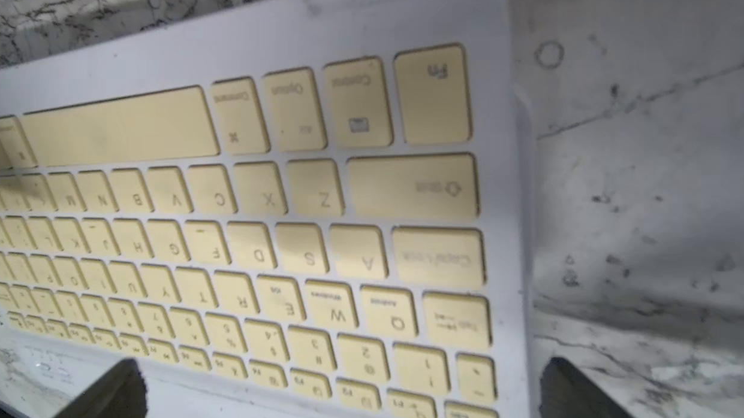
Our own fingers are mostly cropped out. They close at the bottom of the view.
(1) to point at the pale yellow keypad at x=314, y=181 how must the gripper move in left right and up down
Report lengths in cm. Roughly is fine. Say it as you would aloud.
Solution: left one centimetre; up four centimetres
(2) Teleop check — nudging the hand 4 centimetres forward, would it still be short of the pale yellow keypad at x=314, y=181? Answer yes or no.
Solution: no
